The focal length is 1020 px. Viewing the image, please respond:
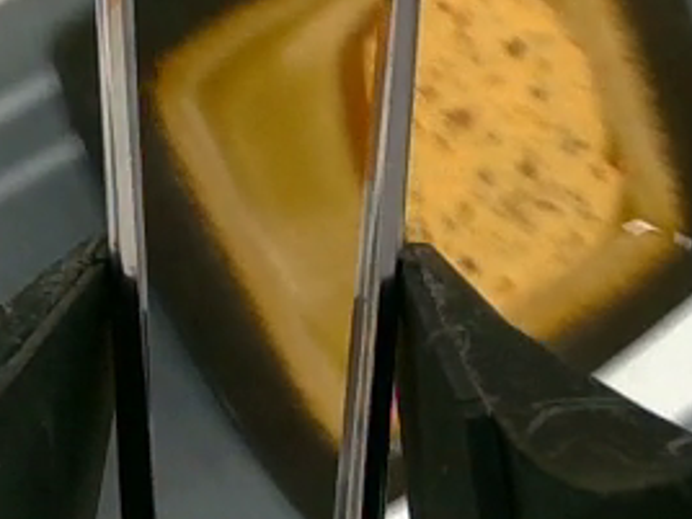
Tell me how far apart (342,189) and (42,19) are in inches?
4.33

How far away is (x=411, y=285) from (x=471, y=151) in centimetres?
20.0

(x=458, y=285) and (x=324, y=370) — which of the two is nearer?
(x=458, y=285)

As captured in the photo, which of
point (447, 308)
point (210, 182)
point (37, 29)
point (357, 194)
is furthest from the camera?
point (357, 194)

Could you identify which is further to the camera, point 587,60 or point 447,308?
point 587,60

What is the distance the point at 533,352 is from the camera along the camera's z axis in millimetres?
102

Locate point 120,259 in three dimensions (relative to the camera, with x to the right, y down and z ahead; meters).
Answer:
(-0.032, 0.000, 0.142)

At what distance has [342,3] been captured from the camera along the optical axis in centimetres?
31.3

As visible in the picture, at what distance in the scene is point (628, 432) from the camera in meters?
0.081

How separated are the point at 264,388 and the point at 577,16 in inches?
6.40

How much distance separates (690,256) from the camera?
0.380 meters

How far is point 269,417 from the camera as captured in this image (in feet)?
1.088

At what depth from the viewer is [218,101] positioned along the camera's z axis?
1.010ft

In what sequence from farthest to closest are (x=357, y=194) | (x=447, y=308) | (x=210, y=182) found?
(x=357, y=194), (x=210, y=182), (x=447, y=308)

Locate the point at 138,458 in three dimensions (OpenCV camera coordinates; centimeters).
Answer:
(-3.0, 2.8, 14.9)

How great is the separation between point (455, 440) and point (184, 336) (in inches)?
8.96

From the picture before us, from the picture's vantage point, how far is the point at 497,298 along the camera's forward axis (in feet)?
1.116

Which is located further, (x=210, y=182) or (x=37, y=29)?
(x=210, y=182)

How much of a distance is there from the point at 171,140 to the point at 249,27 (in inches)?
1.64

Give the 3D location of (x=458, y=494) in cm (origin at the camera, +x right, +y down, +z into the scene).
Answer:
(1.0, 2.0, 9.2)

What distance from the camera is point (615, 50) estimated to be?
0.349 meters

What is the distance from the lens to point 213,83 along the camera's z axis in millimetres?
304

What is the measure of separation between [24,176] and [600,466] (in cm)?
25.8
